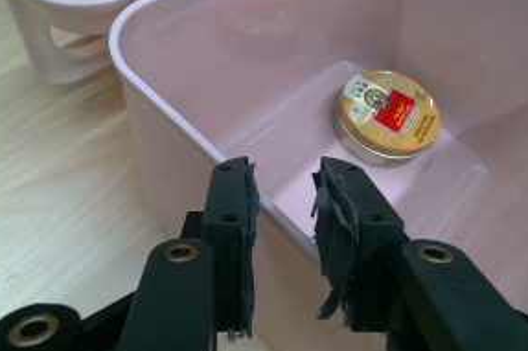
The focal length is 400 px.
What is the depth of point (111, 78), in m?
0.281
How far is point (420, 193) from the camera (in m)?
0.270
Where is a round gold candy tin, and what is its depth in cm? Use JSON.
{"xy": [385, 114], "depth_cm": 26.4}
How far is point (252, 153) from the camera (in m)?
0.266
